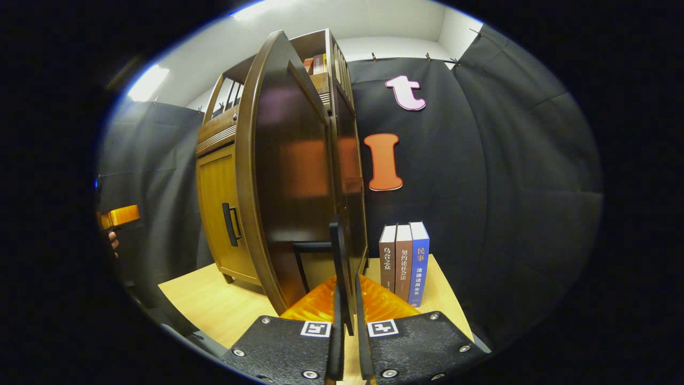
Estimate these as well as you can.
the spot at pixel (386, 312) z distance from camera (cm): 6.9
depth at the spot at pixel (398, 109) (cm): 75.5
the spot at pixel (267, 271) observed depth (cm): 9.3
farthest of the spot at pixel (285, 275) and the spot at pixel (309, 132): spot at pixel (309, 132)
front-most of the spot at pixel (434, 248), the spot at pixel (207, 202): spot at pixel (207, 202)
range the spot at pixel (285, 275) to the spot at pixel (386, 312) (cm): 7.5
